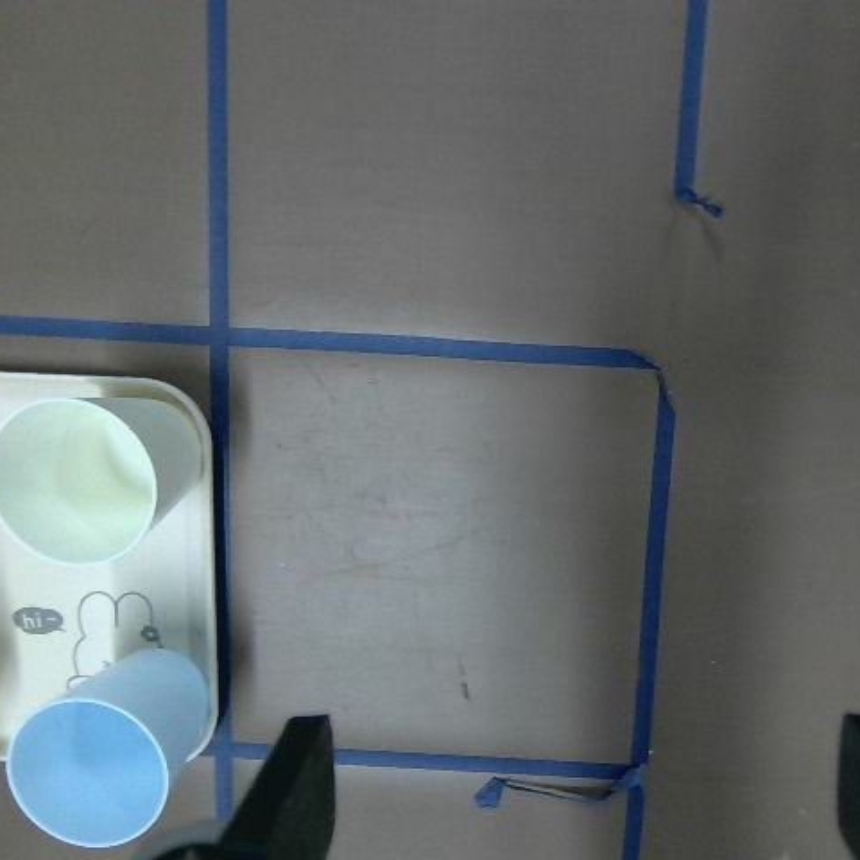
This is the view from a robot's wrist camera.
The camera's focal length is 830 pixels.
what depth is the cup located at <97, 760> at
Maybe 0.440 m.
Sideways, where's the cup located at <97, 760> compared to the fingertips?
About 0.244 m left.
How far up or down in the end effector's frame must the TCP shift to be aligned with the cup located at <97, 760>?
Move 0.147 m down.
